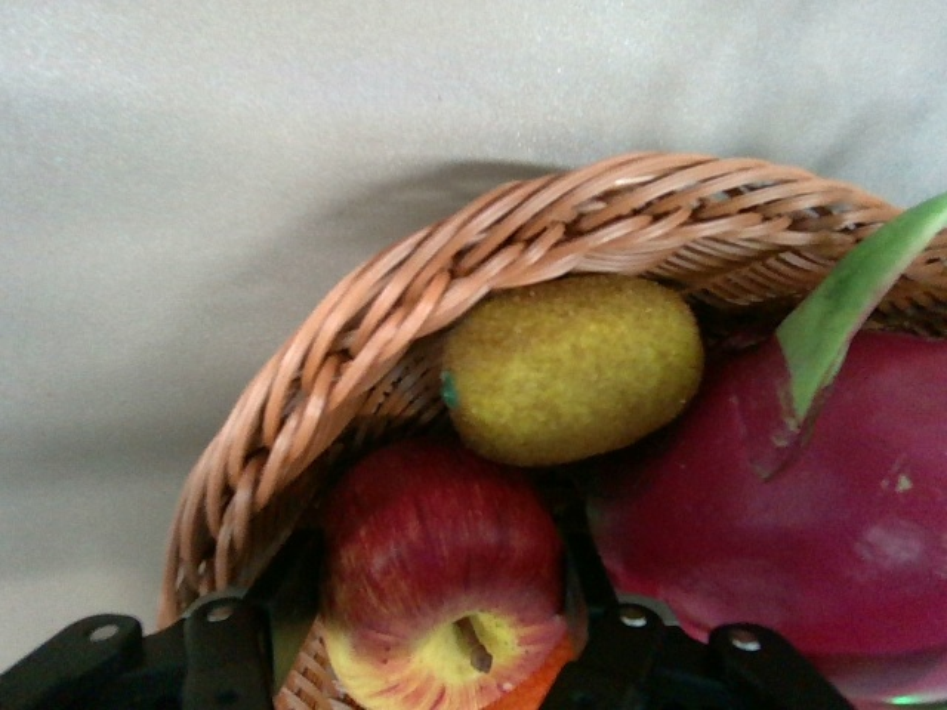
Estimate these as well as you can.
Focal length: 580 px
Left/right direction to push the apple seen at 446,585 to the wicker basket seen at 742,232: right.
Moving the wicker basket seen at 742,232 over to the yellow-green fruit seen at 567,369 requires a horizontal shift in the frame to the left.
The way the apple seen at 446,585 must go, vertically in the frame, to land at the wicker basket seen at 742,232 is up.
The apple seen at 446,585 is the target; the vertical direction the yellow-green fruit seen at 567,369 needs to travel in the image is down.
